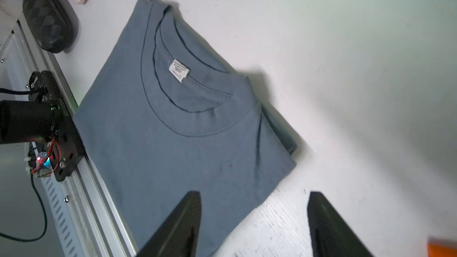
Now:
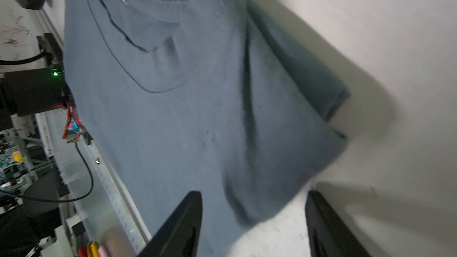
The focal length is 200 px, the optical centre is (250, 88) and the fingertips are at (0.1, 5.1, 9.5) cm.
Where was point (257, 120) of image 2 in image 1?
[261, 153]
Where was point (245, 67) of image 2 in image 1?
[258, 130]
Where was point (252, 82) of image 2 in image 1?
[260, 136]
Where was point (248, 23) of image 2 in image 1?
[261, 112]
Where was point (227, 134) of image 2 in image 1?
[239, 162]
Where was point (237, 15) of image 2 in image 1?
[256, 108]
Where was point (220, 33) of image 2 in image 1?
[248, 114]
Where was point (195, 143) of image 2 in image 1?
[215, 168]
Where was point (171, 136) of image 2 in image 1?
[192, 164]
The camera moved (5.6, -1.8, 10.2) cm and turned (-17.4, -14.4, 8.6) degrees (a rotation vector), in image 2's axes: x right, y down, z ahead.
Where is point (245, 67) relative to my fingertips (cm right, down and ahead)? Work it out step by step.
Match in image 1: (258, 130)
Lens distortion: small
Corrected for the turn = (258, 130) rotated by (17.4, 14.4, -8.6) degrees = (311, 63)
Shift in x = 311 - 245 = 66 px
Pixels from centre = 311 - 250 = 61 px
Depth = (focal length * move right - pixels from centre * move ahead) / shift = (200 * 5.6 - 61 * 10.2) / 66 = (1120 - 622.2) / 66 = 497.8 / 66 = 7.5 cm
Right of the camera = (x - centre x) * depth / focal length = (245 - 250) * 7.5 / 200 = -0.2 cm
Down from the camera = (y - centre y) * depth / focal length = (67 - 88) * 7.5 / 200 = -0.8 cm
Offset = (right, down, depth) - fingertips = (-0.2, -0.8, 7.5) - (0.1, 5.1, 9.5) = (-0.3, -5.9, -2.0) cm
If I closed now, would that point be between the fingertips? no
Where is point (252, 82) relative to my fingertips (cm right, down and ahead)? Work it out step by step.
Match in image 1: (260, 136)
Lens distortion: small
Corrected for the turn = (260, 136) rotated by (17.4, 14.4, -8.6) degrees = (314, 69)
Shift in x = 314 - 252 = 62 px
Pixels from centre = 314 - 250 = 64 px
Depth = (focal length * move right - pixels from centre * move ahead) / shift = (200 * 5.6 - 64 * 10.2) / 62 = (1120 - 652.8) / 62 = 467.2 / 62 = 7.5 cm
Right of the camera = (x - centre x) * depth / focal length = (252 - 250) * 7.5 / 200 = 0.1 cm
Down from the camera = (y - centre y) * depth / focal length = (82 - 88) * 7.5 / 200 = -0.2 cm
Offset = (right, down, depth) - fingertips = (0.1, -0.2, 7.5) - (0.1, 5.1, 9.5) = (0.0, -5.3, -2.0) cm
If I closed now, would that point be between the fingertips? no
